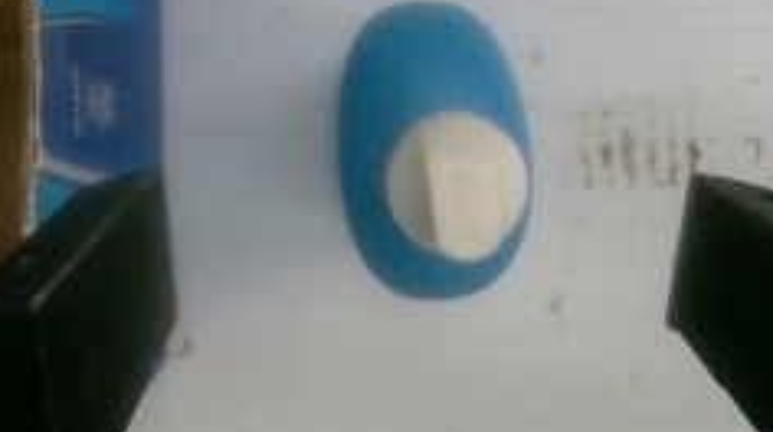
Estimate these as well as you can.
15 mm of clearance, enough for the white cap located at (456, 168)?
No
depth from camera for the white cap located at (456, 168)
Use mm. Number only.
158
